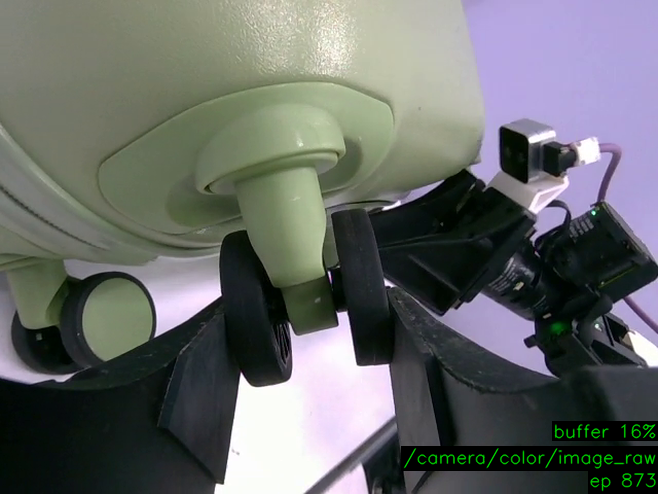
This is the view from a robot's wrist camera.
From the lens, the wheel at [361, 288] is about 0.119 metres away.
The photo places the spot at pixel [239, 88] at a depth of 0.097 metres.
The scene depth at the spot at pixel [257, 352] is 0.119 metres.
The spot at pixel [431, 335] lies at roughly 0.096 metres from the camera.
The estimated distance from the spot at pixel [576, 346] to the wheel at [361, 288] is 0.306 metres.
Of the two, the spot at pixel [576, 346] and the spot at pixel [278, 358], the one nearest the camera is the spot at pixel [278, 358].
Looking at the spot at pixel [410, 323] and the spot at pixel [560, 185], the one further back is the spot at pixel [560, 185].
